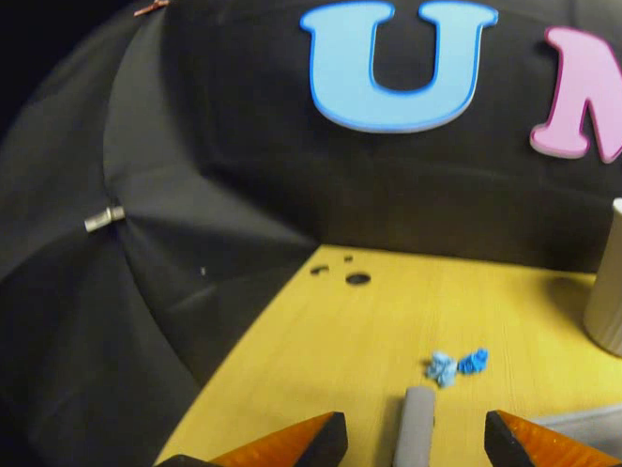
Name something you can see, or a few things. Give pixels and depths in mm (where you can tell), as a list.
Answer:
- broom (411, 460)
- desktop (344, 349): 416 mm

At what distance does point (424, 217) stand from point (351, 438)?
1.573 ft

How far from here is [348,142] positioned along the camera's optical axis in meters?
0.559

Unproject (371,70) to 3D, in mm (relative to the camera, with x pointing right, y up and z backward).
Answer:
(75, 329, -457)

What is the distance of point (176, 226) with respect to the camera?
680 mm

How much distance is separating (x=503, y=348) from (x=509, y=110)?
458 mm

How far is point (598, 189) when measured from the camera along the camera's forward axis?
37.2cm

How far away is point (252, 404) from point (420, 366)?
0.796 feet

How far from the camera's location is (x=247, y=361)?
42.3 centimetres

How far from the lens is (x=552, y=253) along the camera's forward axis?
19.03 inches

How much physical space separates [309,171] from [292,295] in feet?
0.937

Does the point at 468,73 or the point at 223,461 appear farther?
the point at 468,73

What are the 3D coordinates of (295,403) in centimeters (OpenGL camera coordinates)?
(-3.7, -24.0, -33.2)

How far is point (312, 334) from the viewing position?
1.511ft

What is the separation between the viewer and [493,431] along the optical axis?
90mm

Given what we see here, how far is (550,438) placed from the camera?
65 mm

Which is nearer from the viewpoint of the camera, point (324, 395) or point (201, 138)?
point (324, 395)

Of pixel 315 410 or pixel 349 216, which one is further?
pixel 349 216
